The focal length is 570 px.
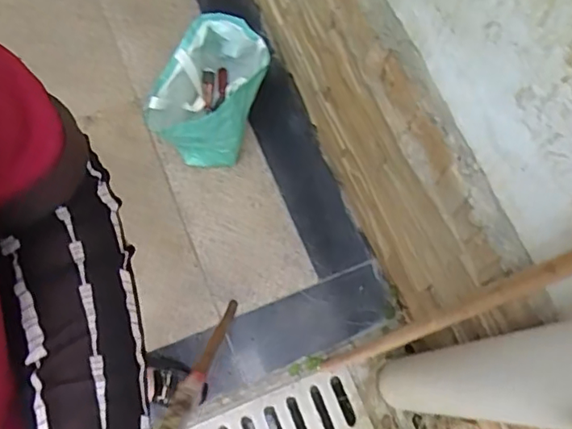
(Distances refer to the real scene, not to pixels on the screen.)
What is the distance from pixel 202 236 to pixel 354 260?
1.249ft

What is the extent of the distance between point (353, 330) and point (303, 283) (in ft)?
0.535

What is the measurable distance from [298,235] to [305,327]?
23.2 cm

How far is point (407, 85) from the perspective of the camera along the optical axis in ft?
3.039

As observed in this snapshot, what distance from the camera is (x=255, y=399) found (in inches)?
50.93

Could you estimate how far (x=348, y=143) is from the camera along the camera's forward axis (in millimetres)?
1303

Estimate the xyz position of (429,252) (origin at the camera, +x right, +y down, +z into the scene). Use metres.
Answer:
(0.274, 0.073, 1.082)

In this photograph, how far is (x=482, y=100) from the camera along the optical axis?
767 mm

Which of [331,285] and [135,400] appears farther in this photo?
[331,285]

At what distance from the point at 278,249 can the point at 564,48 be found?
3.084 feet

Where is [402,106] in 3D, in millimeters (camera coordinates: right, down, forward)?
(200, -186, 967)

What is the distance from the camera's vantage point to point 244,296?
4.478 feet

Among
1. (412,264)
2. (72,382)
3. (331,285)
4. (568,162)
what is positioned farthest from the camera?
(331,285)

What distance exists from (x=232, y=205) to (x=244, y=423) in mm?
520

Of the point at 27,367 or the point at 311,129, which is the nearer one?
the point at 27,367

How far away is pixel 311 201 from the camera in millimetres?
1479

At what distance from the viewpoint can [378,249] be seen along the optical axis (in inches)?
55.08

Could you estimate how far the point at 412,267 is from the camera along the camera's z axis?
119.8 centimetres

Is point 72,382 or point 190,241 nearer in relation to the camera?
point 72,382

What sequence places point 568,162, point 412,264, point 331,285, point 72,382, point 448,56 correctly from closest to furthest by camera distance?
point 72,382 < point 568,162 < point 448,56 < point 412,264 < point 331,285

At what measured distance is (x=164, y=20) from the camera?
1567mm

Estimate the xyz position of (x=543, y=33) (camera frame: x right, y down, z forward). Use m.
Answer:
(0.275, -0.193, 0.598)

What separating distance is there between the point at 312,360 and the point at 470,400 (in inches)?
22.54
